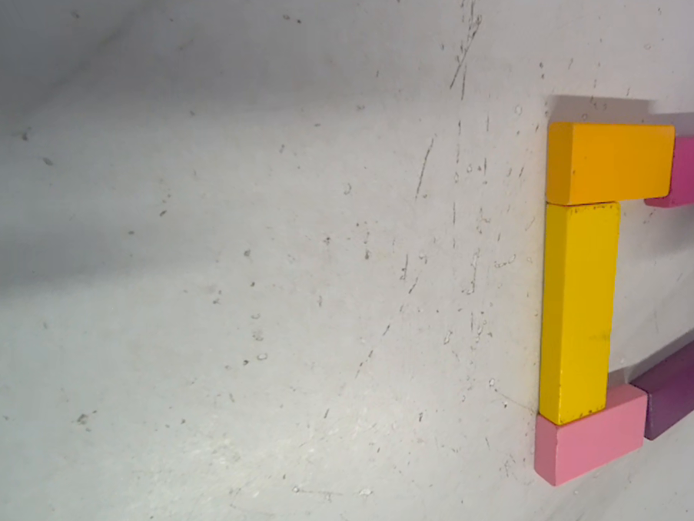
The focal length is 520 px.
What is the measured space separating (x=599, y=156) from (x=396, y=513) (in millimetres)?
157

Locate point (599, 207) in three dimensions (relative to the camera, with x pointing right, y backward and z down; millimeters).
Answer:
(102, -196, -21)

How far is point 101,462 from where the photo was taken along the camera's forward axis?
16.7cm

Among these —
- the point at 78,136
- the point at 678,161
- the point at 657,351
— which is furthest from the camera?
the point at 657,351

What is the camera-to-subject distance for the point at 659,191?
20.5 centimetres

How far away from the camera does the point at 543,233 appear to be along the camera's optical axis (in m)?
0.206

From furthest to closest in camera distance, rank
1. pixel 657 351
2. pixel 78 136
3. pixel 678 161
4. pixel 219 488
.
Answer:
pixel 657 351, pixel 678 161, pixel 219 488, pixel 78 136

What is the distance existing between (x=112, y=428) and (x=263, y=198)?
7.5cm

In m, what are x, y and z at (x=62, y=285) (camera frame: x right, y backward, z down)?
(-0.070, -0.158, 0.007)

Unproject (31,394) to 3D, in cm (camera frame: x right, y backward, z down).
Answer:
(-8.0, -15.9, 3.4)

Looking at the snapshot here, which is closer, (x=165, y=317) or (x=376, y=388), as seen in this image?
(x=165, y=317)

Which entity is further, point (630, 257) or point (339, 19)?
point (630, 257)

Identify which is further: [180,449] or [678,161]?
[678,161]

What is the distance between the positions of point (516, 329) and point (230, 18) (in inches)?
5.62

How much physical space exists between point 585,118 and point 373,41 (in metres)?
0.094

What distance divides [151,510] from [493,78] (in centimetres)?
17.5

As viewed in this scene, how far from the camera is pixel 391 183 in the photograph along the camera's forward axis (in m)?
0.182

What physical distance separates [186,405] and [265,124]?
0.083 m

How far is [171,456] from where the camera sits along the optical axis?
0.568 feet

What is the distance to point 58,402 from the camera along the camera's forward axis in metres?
0.162

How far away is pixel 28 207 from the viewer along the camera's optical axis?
0.153m

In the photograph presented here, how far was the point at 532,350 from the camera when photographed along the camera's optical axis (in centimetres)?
21.5

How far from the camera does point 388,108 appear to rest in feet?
0.581
